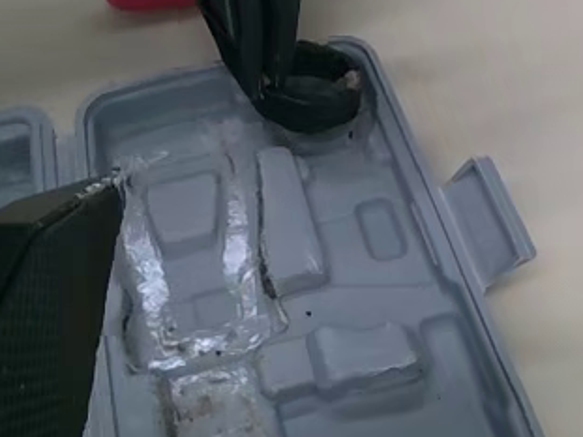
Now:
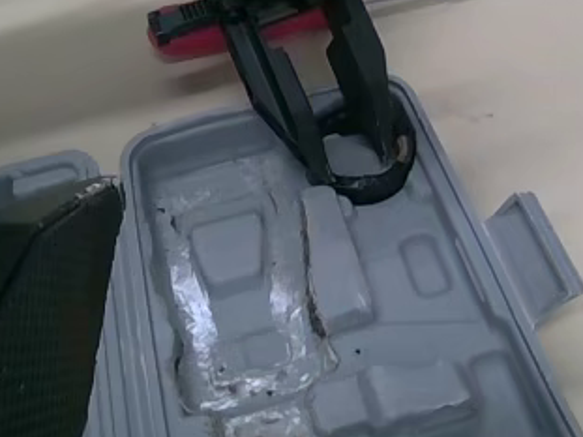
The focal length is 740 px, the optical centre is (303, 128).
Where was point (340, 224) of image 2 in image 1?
[296, 186]
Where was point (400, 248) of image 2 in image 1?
[356, 212]
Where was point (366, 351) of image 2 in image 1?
[316, 313]
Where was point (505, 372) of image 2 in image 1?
[455, 335]
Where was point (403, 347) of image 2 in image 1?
[354, 310]
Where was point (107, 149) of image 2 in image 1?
[62, 105]
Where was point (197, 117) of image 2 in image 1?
[155, 75]
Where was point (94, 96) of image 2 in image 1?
[51, 52]
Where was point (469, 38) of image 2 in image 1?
[435, 4]
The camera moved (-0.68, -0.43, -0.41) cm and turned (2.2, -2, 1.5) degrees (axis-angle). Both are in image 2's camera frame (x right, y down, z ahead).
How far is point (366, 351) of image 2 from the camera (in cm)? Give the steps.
Match in image 1: (316, 313)
Lens distortion: small
Corrected for the turn = (316, 313) rotated by (-2.2, 2, -1.5) degrees = (347, 343)
Disparity in x = 347 - 366 = -19 px
Pixels from centre = 347 - 303 = 44 px
Depth = (focal length * move right - pixels from centre * move ahead) / disparity = (740 * (-0.68) - 44 * (-0.41)) / (-19) = (-503.2 - (-18.04)) / (-19) = -485.16 / (-19) = 25.5 cm
